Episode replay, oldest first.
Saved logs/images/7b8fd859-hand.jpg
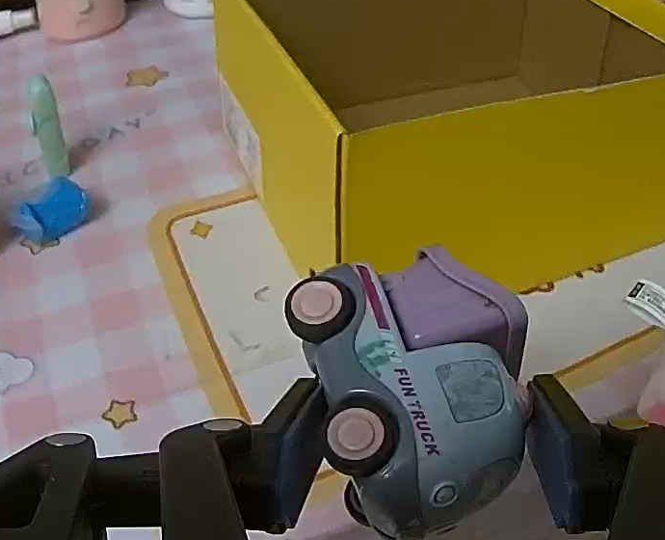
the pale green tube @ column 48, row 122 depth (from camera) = 42.8 centimeters
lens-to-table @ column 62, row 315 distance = 36.5 centimeters
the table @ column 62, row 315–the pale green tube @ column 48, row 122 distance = 13.7 centimeters
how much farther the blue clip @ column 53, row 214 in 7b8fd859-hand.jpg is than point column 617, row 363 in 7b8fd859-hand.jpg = 6.7 centimeters
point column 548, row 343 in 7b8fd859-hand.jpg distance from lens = 34.8 centimeters
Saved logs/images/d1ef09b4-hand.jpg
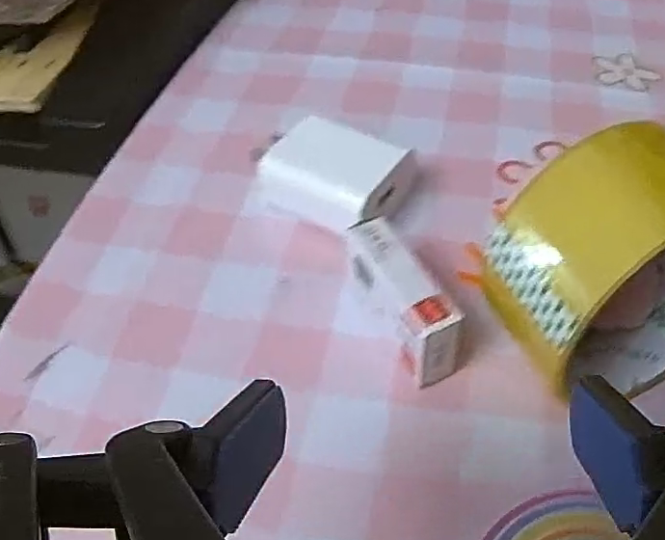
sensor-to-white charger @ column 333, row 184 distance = 28.5 centimeters
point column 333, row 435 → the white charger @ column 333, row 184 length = 10.0 centimeters
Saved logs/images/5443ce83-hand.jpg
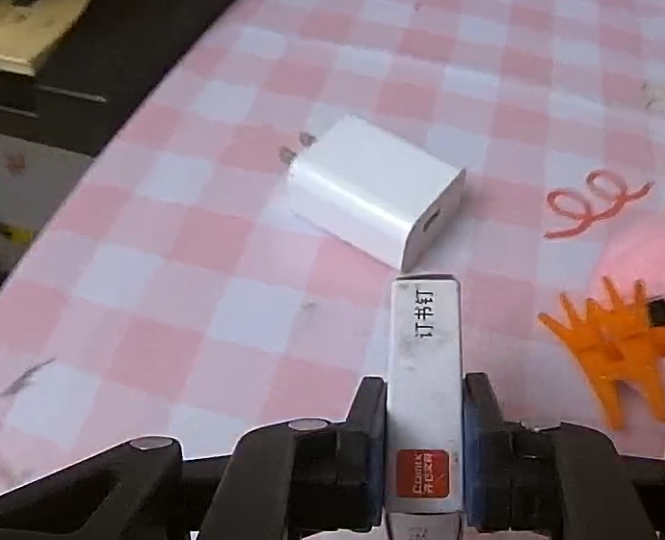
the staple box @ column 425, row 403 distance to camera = 12.6 centimeters
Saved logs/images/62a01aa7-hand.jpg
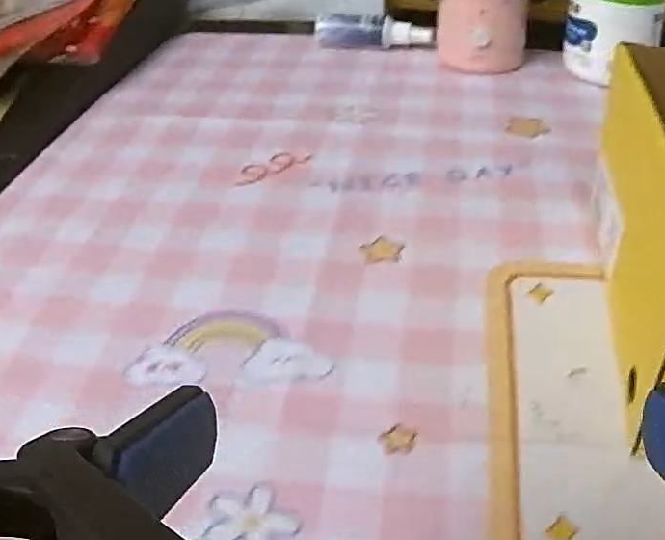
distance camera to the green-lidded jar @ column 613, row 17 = 58.5 centimeters
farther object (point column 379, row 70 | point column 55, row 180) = point column 379, row 70
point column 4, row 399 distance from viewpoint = 35.4 centimeters
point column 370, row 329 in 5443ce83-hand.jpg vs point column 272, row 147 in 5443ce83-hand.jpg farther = point column 272, row 147 in 5443ce83-hand.jpg
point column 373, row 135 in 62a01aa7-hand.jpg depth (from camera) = 56.4 centimeters
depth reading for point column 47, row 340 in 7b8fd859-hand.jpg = 35.2 centimeters
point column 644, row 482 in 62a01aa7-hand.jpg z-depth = 29.5 centimeters
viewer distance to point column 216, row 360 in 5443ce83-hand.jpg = 23.6 centimeters
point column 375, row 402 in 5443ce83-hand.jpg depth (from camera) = 12.7 centimeters
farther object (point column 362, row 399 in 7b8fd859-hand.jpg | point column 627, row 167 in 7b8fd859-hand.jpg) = point column 627, row 167 in 7b8fd859-hand.jpg
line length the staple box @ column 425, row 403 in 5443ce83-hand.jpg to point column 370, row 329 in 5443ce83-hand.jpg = 11.9 centimeters
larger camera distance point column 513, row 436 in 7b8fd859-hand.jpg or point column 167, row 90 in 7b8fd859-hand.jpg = point column 167, row 90 in 7b8fd859-hand.jpg
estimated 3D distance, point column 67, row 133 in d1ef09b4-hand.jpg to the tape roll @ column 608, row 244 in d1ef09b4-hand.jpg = 29.2 centimeters
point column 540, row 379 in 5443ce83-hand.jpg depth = 23.4 centimeters
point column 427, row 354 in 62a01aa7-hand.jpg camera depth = 37.0 centimeters
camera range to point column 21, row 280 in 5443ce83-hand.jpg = 25.2 centimeters
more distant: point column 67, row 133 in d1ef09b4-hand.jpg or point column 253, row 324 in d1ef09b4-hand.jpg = point column 67, row 133 in d1ef09b4-hand.jpg
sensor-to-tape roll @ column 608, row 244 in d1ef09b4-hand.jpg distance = 18.2 centimeters
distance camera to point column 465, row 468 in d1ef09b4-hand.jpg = 22.9 centimeters
